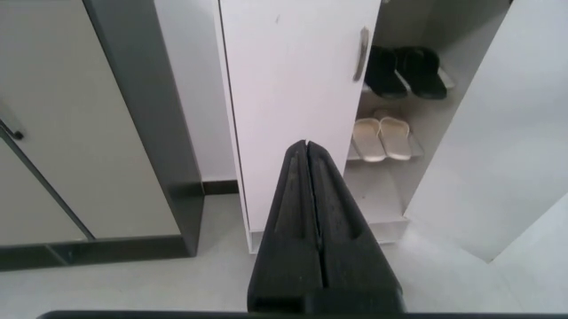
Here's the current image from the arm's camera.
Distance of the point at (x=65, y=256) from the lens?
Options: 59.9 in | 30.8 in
30.8 in
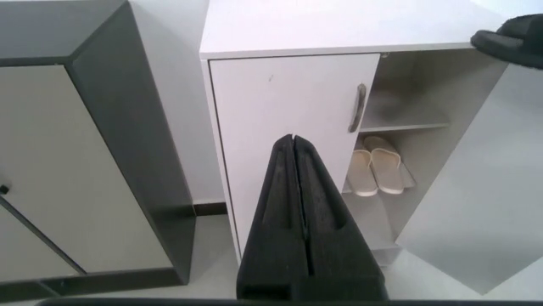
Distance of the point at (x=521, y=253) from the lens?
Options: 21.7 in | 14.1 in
21.7 in
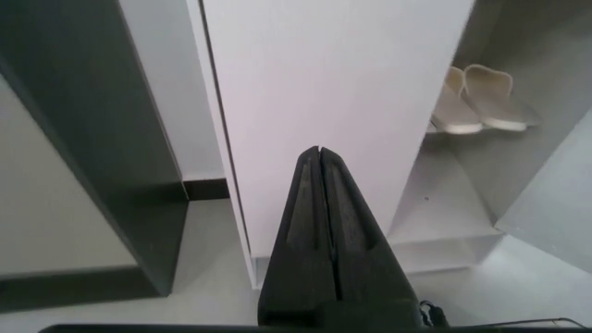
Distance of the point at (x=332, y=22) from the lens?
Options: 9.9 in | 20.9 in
9.9 in
